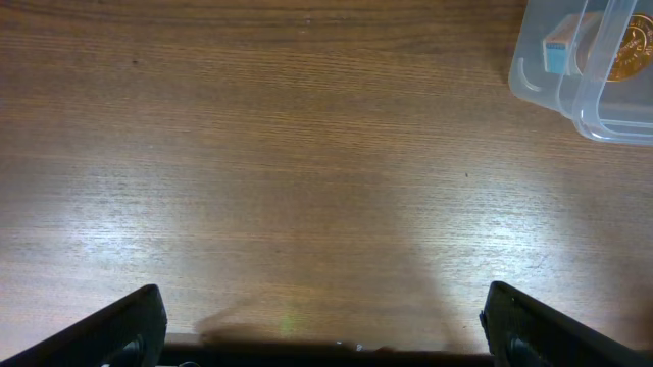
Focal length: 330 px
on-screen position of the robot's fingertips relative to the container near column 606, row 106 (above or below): below
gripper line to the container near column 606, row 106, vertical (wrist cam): up by 1.3 centimetres
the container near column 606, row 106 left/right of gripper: right
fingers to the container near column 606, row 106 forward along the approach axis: 19.1 centimetres
